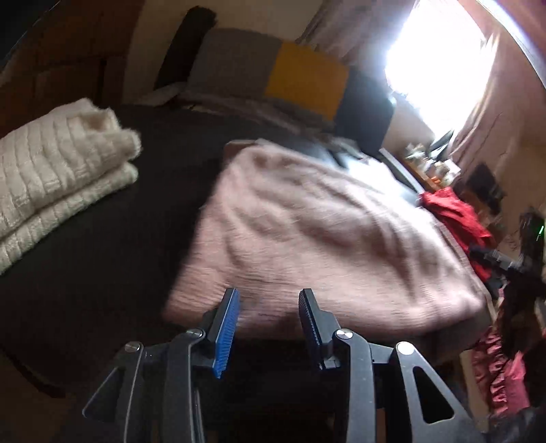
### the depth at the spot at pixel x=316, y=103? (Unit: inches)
34.8in.

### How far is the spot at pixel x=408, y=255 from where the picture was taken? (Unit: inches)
7.5in.

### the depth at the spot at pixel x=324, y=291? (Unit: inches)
5.5in.

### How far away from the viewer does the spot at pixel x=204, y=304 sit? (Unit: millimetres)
112mm.

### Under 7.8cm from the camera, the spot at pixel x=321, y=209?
Nope.

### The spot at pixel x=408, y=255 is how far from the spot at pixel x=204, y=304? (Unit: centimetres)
20.4cm.

